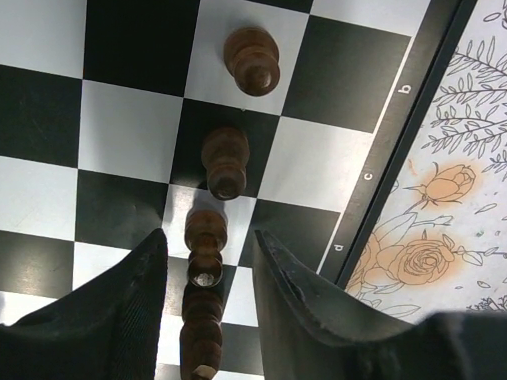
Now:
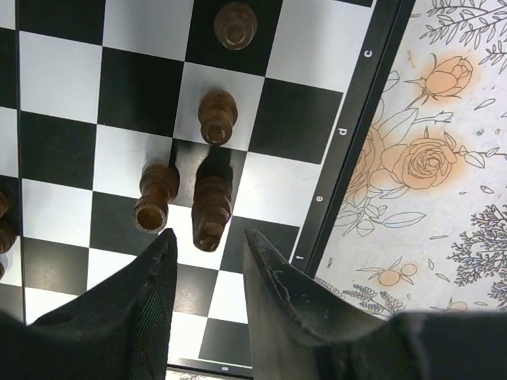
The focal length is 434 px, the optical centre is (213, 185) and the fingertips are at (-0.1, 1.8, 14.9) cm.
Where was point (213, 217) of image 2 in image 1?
[204, 356]
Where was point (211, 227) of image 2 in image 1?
[202, 369]
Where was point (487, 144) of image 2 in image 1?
[486, 244]
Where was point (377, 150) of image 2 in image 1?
[373, 250]
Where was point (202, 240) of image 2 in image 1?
out of view
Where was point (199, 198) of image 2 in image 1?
[188, 321]
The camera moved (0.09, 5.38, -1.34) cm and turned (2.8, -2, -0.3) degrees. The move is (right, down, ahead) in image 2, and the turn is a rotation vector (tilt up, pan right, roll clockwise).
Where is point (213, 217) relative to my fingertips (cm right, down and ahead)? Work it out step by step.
In image 1: (204, 356)
Lens distortion: small
Corrected for the turn = (204, 356) rotated by (-2.8, 2, 0.3) degrees = (218, 381)
Disparity in y = 381 - 217 = 164 px
Pixels from centre = 381 - 185 = 196 px
Depth = (focal length * move down - pixels from centre * move ahead) / disparity = (434 * 5.38 - 196 * (-1.34)) / 164 = (2334.92 - (-262.64)) / 164 = 2597.56 / 164 = 15.8 cm
Right of the camera = (x - centre x) * depth / focal length = (213 - 213) * 15.8 / 434 = 0.0 cm
Down from the camera = (y - centre y) * depth / focal length = (217 - 185) * 15.8 / 434 = 1.2 cm
From the fingertips = (right, down, depth) - fingertips = (0.0, 1.2, 15.8) - (-0.1, 1.8, 14.9) = (0.1, -0.6, 0.9) cm
Between the fingers? maybe
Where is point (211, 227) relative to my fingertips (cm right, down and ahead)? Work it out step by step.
In image 1: (202, 369)
Lens distortion: small
Corrected for the turn = (202, 369) rotated by (-2.8, 2, 0.3) degrees = (216, 394)
Disparity in y = 394 - 227 = 167 px
Pixels from centre = 394 - 185 = 209 px
Depth = (focal length * move down - pixels from centre * move ahead) / disparity = (434 * 5.38 - 209 * (-1.34)) / 167 = (2334.92 - (-280.06)) / 167 = 2614.98 / 167 = 15.7 cm
Right of the camera = (x - centre x) * depth / focal length = (211 - 213) * 15.7 / 434 = -0.1 cm
Down from the camera = (y - centre y) * depth / focal length = (227 - 185) * 15.7 / 434 = 1.5 cm
From the fingertips = (right, down, depth) - fingertips = (-0.1, 1.5, 15.7) - (-0.1, 1.8, 14.9) = (0.0, -0.3, 0.8) cm
Between the fingers? maybe
